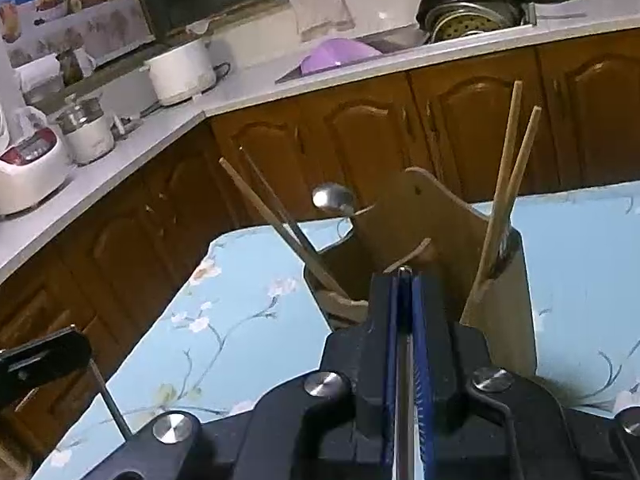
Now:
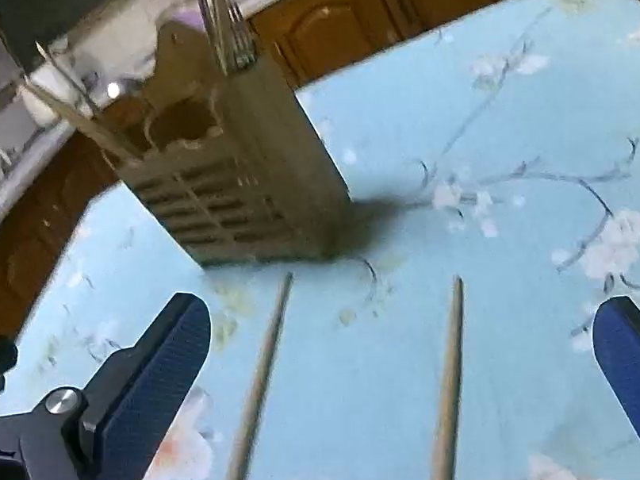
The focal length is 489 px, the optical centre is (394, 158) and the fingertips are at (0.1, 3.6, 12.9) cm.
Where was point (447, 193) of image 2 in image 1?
[627, 401]
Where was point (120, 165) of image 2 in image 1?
[321, 288]
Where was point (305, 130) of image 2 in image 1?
[529, 315]
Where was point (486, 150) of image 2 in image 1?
out of view
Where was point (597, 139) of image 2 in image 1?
out of view
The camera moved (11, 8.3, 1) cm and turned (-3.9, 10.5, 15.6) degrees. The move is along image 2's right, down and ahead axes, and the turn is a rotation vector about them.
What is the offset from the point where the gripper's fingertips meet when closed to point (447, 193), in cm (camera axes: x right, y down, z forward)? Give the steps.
Same point in image 1: (627, 401)
Lens distortion: too large to triangulate
Estimated depth ≈ 30.5 cm
Right of the camera = (x - centre x) * depth / focal length = (447 - 394) * 30.5 / 489 = 3.3 cm
Down from the camera = (y - centre y) * depth / focal length = (193 - 158) * 30.5 / 489 = 2.2 cm
From the fingertips = (right, down, depth) - fingertips = (3.3, 2.2, 30.5) - (0.1, 3.6, 12.9) = (3.2, -1.4, 17.6) cm
Would the fingertips close on that exact spot? no
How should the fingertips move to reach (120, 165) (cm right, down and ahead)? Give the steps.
Same point in image 1: (321, 288)
Lens distortion: too large to triangulate
Estimated depth ≈ 30.9 cm
Right of the camera ≈ -19.5 cm
Down from the camera ≈ 0.5 cm
From the fingertips = (right, down, depth) - fingertips = (-19.5, 0.5, 30.9) - (0.1, 3.6, 12.9) = (-19.6, -3.1, 18.0) cm
Would the fingertips close on that exact spot? no
